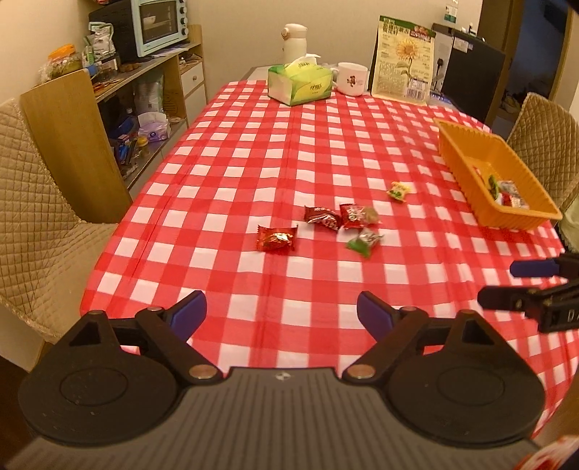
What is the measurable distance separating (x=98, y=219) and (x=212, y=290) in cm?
96.1

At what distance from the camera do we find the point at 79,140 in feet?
2.232

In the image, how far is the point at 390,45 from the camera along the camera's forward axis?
608mm

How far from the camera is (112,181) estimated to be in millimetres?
794

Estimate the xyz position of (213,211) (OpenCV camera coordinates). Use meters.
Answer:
(-0.092, -0.023, 0.353)

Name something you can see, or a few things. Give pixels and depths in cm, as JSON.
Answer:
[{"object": "table", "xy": [253, 152], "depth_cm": 45.4}, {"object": "green sweet", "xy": [364, 241], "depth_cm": 30.7}, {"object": "tissue box", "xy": [299, 84], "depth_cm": 56.2}, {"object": "white mug", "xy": [351, 78], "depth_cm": 63.1}, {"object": "red-and-tan sweet", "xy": [358, 216], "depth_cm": 33.0}, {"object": "sunflower seed bag", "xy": [404, 60], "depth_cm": 62.5}]

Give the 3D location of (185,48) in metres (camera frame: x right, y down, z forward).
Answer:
(-0.477, -0.884, 1.048)

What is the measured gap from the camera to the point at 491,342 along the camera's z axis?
6.1cm

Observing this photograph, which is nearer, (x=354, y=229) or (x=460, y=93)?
(x=354, y=229)

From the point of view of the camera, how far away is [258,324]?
251 millimetres

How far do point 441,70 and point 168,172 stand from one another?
121.4 cm

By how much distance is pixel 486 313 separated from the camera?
24.8 centimetres

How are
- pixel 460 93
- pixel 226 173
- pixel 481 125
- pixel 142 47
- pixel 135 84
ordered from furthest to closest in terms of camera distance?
pixel 135 84
pixel 460 93
pixel 142 47
pixel 481 125
pixel 226 173

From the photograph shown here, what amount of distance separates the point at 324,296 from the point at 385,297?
69 mm

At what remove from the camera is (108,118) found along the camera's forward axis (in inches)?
36.60

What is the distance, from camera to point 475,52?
0.762 meters

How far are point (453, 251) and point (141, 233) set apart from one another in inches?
16.51

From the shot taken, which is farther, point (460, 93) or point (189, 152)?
point (460, 93)
